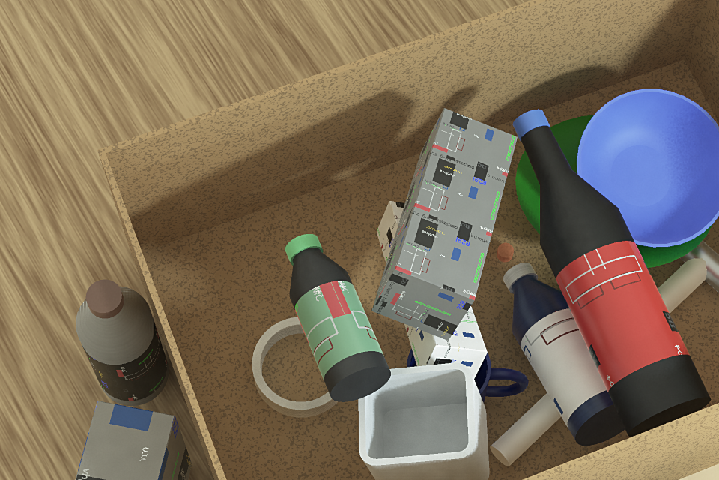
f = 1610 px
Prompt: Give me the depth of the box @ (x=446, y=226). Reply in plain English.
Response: Estimated at 1.34 m.

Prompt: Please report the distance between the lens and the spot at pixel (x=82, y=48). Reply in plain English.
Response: 1.66 m from the camera.

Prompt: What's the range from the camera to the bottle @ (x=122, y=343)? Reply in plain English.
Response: The camera is 1.38 m from the bottle @ (x=122, y=343).

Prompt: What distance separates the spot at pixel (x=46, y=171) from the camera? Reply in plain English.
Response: About 1.60 m from the camera.

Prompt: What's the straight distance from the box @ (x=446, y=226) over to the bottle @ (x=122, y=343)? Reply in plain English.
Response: I get 0.29 m.

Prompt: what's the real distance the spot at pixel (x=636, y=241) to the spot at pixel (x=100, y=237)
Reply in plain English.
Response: About 0.52 m.

